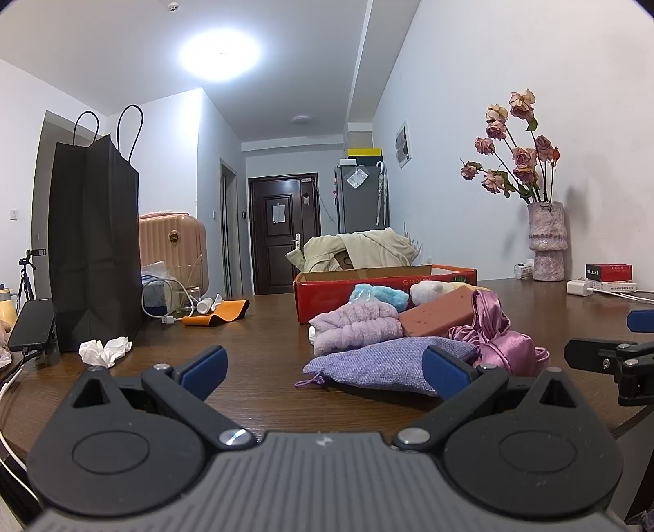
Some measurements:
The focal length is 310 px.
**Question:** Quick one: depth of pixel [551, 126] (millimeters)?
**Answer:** 712 millimeters.

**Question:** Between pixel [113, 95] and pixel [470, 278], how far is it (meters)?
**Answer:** 3.709 meters.

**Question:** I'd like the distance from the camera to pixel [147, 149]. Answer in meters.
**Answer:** 2.713 meters.

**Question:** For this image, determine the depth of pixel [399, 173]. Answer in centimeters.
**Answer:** 269.7 centimeters.

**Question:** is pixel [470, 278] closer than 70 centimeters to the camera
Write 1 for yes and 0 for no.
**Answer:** 1

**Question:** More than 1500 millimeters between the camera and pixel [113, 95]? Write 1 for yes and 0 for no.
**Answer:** 1

